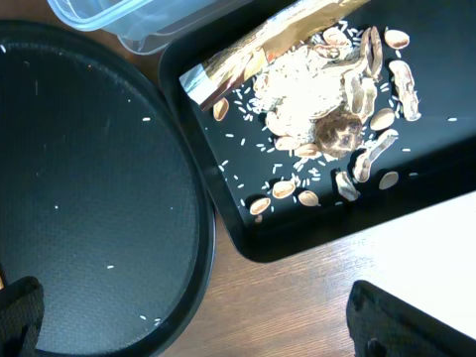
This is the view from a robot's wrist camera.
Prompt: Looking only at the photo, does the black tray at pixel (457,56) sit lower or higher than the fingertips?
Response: higher

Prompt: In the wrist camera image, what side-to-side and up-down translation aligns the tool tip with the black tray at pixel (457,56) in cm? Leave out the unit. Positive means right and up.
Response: [19.9, 5.5]

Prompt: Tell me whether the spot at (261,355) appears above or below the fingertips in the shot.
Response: below

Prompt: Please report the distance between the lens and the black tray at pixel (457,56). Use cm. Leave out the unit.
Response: 24.1

